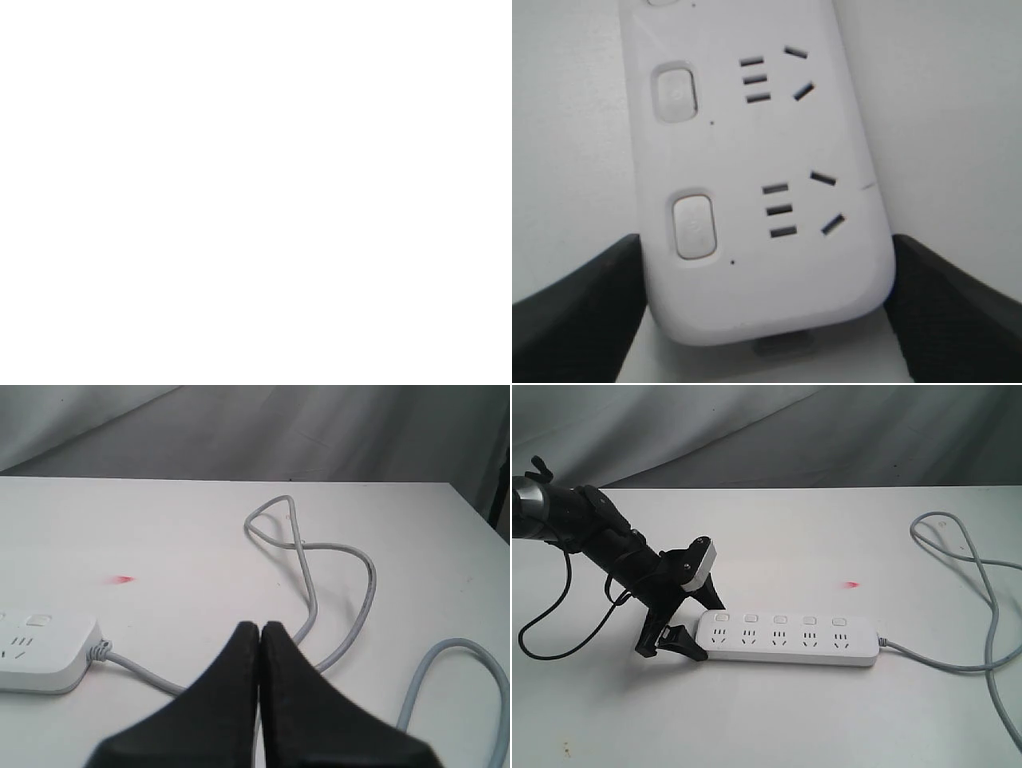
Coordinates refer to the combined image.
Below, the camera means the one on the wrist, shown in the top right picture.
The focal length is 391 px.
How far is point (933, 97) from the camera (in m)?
0.157
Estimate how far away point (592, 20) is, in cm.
16.7
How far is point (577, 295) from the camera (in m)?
0.087
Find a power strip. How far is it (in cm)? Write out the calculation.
Pixel: (760, 159)
Edges: (635, 177), (867, 147)
Apparent span = sqrt((867 - 635)^2 + (177 - 147)^2) = 234 px
Physical span ≈ 7.6 cm
Depth = focal length * physical span / apparent span = 391 * 7.6 / 234 = 12.7 cm
